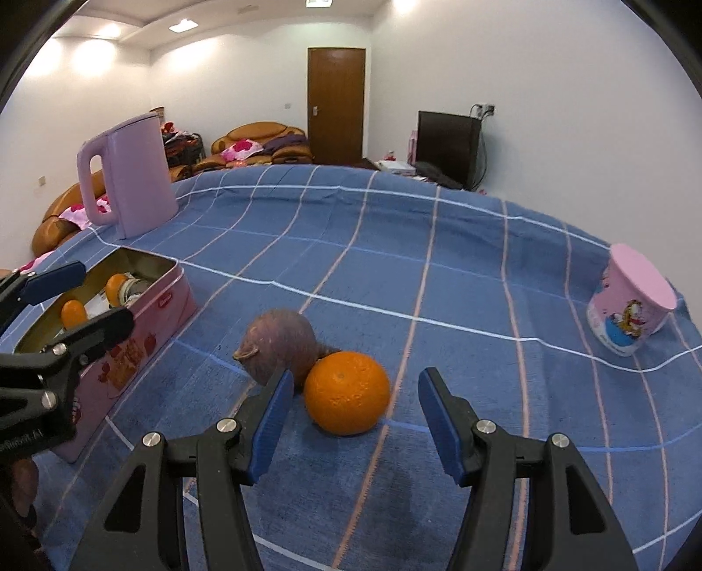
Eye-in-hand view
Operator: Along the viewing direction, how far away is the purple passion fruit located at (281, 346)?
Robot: Approximately 0.135 meters.
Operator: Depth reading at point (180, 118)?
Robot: The camera is 2.795 meters from point (180, 118).
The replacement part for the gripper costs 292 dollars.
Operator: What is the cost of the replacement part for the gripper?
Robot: 292 dollars
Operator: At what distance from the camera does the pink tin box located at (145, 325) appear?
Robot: 0.161 meters.
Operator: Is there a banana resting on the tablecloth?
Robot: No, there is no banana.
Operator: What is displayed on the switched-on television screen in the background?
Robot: The television screen in the background is dark and displays nothing.
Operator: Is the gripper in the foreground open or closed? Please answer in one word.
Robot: Open
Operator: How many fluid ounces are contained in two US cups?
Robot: Two US cups contain 16 US fluid ounces.
